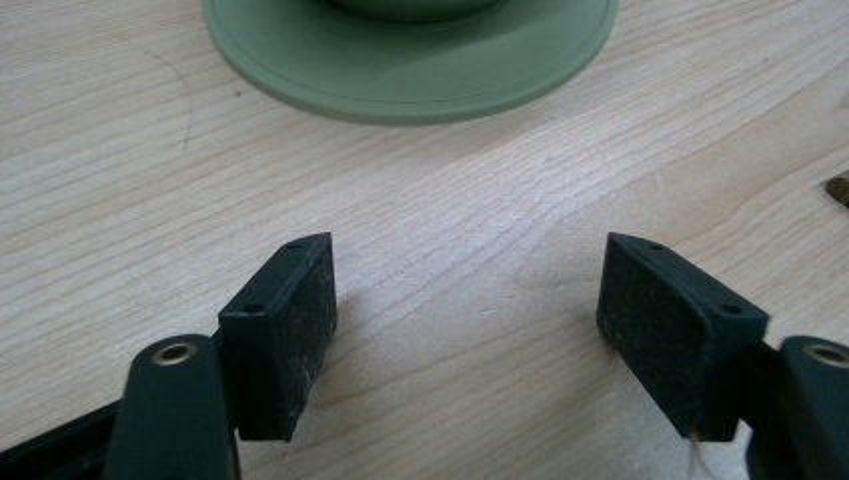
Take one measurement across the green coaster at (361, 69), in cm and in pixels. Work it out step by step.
True span ~ 12.3 cm
Opposite edges: (229, 62), (589, 62)
Apparent span = 589 - 229 = 360 px
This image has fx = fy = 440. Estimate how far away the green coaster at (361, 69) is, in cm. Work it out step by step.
Distance from the camera = focal length * true span / apparent span = 440 * 12.3 / 360 = 15.0 cm
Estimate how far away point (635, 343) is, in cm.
8.1
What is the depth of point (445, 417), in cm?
9.7
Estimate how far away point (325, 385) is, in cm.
10.0
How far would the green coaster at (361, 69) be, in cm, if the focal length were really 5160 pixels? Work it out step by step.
Distance from the camera = focal length * true span / apparent span = 5160 * 12.3 / 360 = 176.3 cm
